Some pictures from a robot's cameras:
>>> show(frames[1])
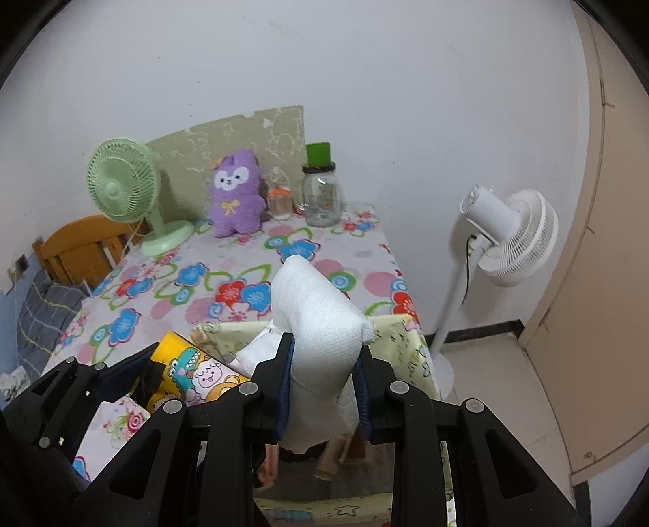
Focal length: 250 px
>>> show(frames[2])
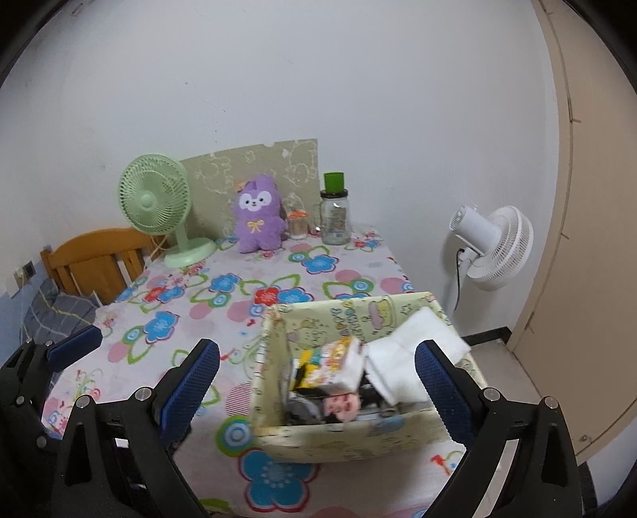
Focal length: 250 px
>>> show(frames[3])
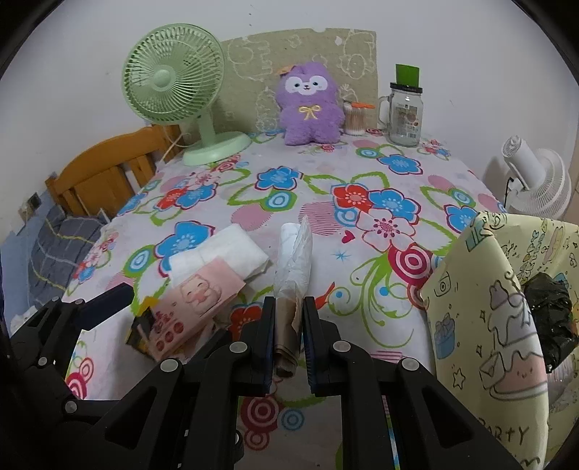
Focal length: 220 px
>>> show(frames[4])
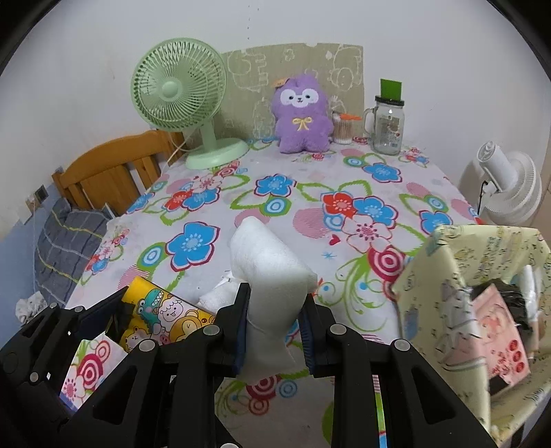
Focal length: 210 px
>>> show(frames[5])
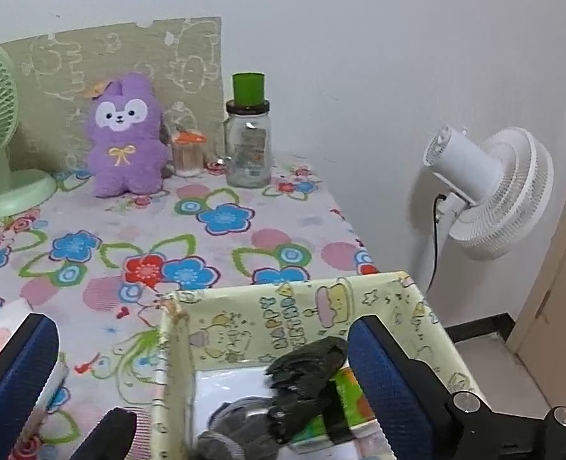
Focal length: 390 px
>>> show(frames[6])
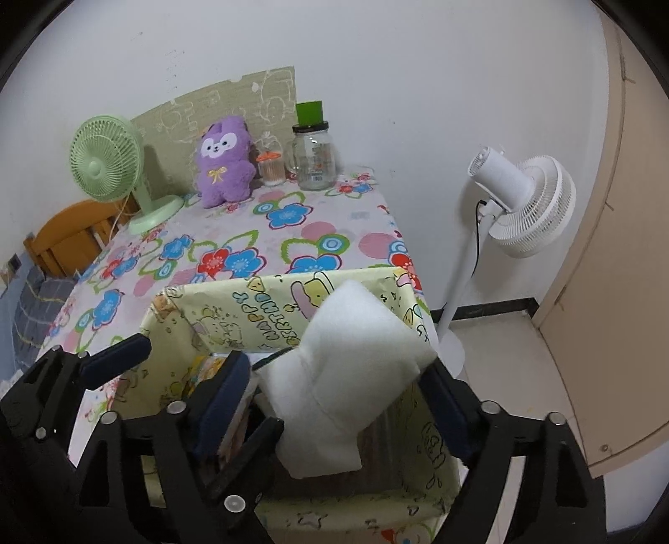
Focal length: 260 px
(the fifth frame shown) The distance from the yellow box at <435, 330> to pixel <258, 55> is 59.5 cm.
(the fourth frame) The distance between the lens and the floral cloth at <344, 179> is 36.0 cm.
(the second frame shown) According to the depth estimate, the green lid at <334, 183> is 57.4 cm from the camera.
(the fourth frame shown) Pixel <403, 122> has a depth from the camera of 37.2 cm.
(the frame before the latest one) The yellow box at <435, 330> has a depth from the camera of 26.0 cm.
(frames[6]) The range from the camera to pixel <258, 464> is 7.4 cm.
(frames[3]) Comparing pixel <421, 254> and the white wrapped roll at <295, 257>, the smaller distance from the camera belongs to the white wrapped roll at <295, 257>.
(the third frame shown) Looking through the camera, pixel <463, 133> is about 44.4 cm away.
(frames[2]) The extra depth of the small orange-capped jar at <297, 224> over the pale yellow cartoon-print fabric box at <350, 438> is 53.2 cm.
